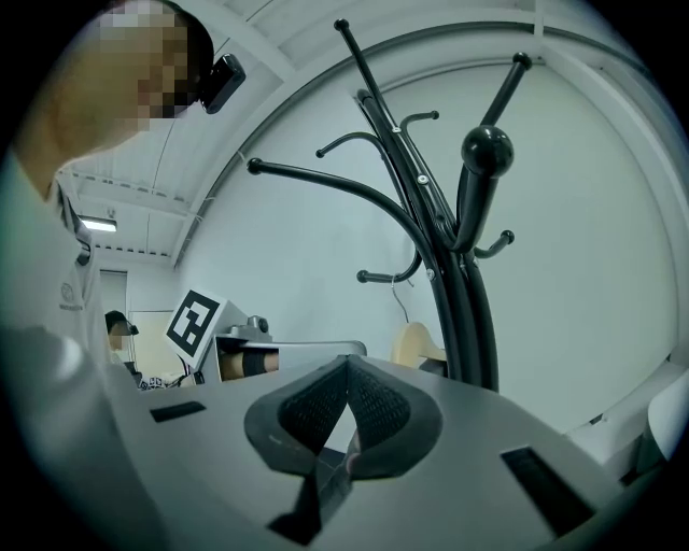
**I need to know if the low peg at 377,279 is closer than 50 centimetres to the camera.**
yes

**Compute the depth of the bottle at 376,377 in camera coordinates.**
no bottle in view

